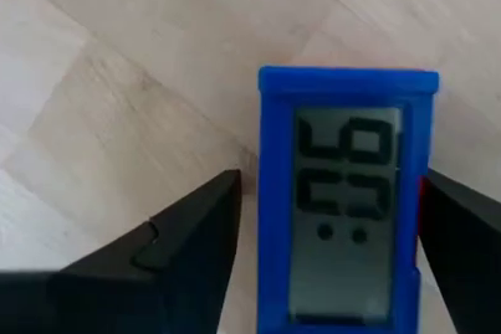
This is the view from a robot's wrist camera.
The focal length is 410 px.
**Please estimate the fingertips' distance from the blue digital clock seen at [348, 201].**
1.7 cm

